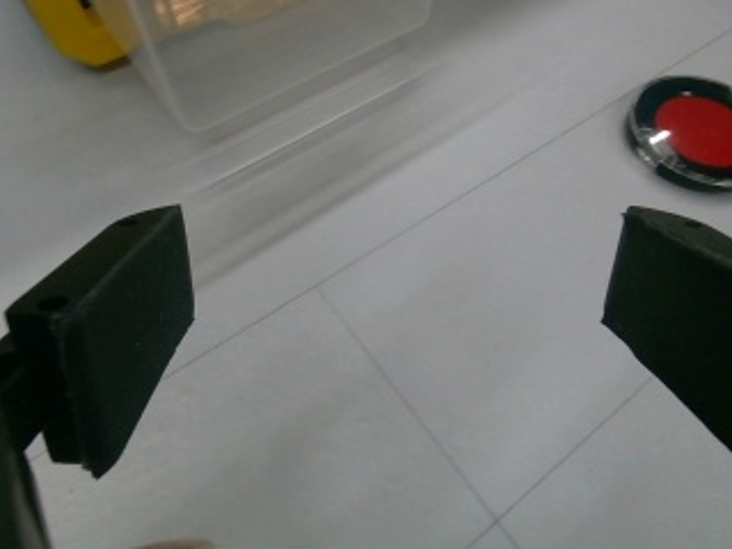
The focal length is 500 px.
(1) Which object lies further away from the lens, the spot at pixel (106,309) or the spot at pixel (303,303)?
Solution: spot at pixel (303,303)
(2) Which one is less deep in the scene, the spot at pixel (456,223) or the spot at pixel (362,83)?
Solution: spot at pixel (456,223)
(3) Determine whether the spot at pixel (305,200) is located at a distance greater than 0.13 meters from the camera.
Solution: yes
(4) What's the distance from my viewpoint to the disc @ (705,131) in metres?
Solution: 0.208
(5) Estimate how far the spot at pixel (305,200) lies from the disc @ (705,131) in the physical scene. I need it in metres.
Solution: 0.171
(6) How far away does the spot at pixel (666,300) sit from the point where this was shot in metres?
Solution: 0.082
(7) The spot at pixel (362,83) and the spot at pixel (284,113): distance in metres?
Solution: 0.039
